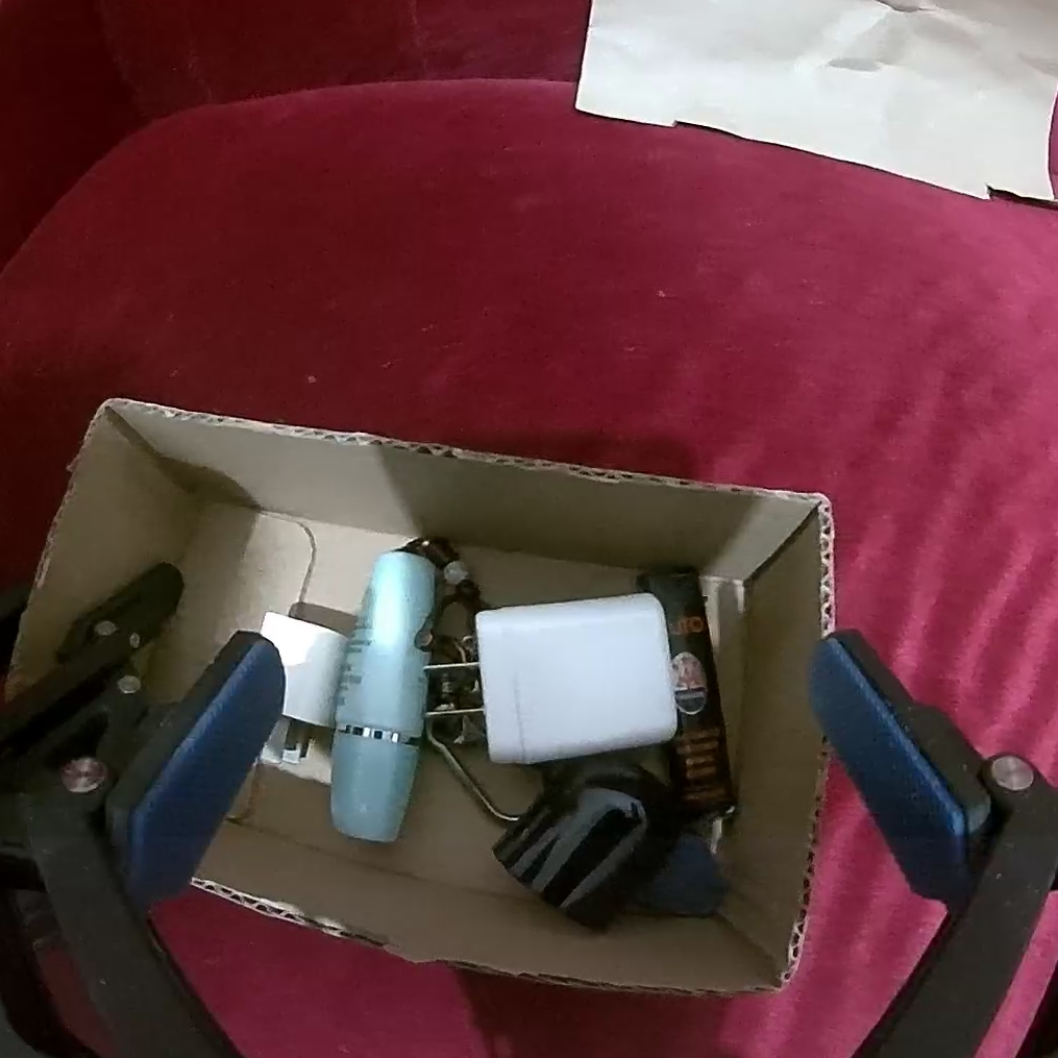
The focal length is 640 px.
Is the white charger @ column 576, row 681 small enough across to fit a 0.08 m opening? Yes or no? Yes.
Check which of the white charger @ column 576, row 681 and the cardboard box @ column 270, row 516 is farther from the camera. The cardboard box.
